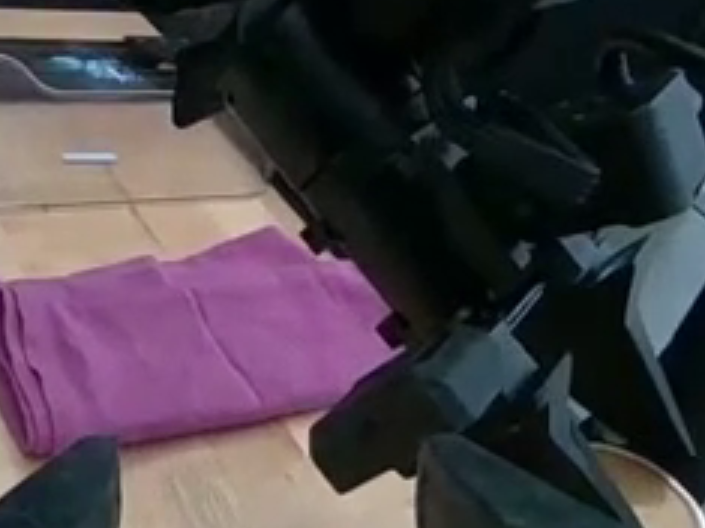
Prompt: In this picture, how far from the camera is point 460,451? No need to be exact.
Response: 10 cm

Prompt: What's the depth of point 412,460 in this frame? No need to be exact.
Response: 26 cm

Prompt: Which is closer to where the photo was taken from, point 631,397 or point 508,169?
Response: Point 508,169

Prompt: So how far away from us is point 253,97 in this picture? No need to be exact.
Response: 32 cm

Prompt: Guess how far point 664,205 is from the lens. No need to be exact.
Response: 30 cm

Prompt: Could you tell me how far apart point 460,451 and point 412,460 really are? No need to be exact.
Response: 16 cm

